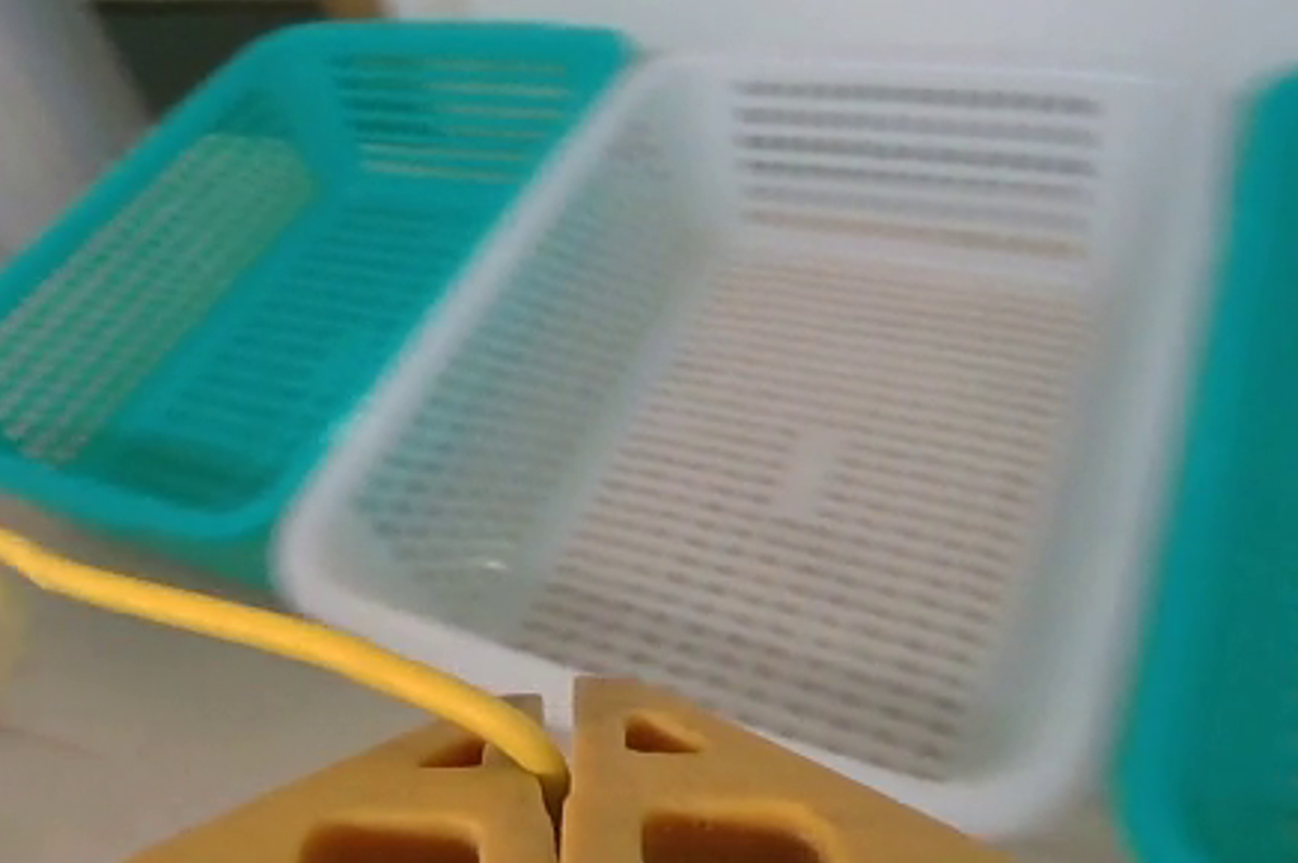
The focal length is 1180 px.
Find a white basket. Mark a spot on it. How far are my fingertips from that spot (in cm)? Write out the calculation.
Where the fingertips would meet: pixel (567, 743), depth ≈ 9.4 cm
White basket: pixel (781, 424), depth ≈ 51.8 cm
Ahead = object depth - fingertip depth = 51.8 - 9.4 = 42.4 cm
Right of the fingertips ≈ 9.8 cm
Down from the fingertips ≈ 1.2 cm
Straight-line distance = √(ahead² + right² + down²) = √(42.4² + 9.8² + 1.2²) = 43.5 cm
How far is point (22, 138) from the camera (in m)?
0.86
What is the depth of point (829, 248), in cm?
58.9
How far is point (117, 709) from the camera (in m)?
0.50
